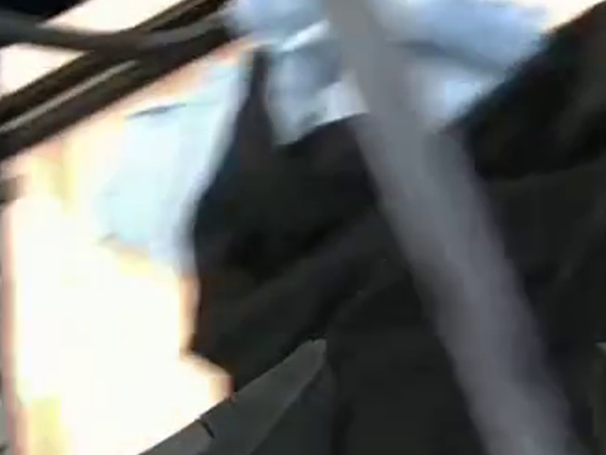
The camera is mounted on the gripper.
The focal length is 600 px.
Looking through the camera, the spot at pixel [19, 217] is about 68.4 cm away.
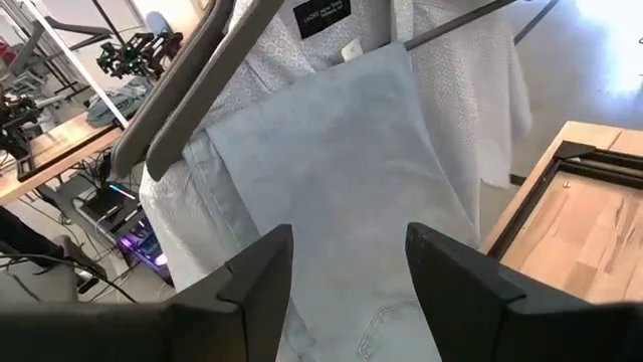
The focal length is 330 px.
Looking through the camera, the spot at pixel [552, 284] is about 54.2 cm away.
